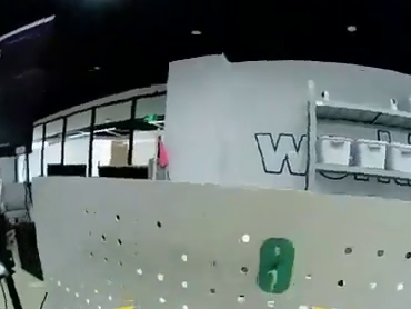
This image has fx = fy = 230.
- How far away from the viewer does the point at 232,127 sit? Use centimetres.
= 274.4
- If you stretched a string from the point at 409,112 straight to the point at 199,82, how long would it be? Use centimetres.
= 238.6
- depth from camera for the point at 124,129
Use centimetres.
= 408.9
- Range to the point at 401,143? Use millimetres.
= 2022
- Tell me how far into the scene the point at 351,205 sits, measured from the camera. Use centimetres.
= 13.5
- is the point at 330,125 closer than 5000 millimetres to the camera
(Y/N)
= Y
